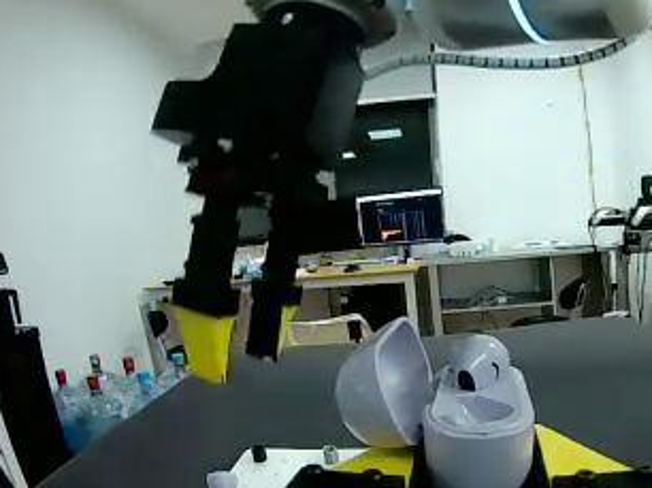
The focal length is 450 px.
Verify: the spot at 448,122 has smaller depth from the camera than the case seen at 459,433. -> no
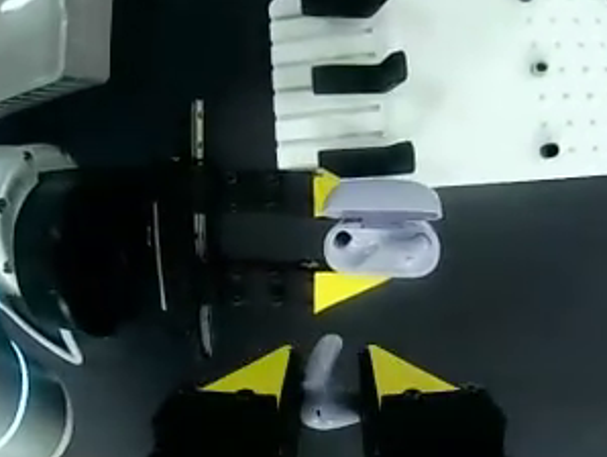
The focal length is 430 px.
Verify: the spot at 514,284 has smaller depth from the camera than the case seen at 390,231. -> no
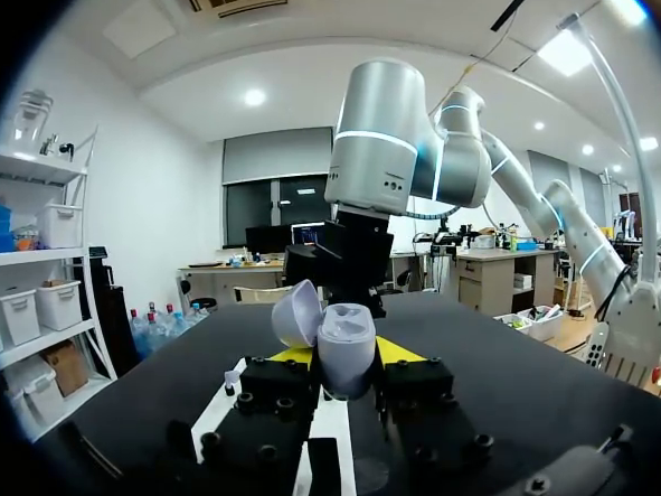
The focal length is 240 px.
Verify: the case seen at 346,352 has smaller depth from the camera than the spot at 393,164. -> yes
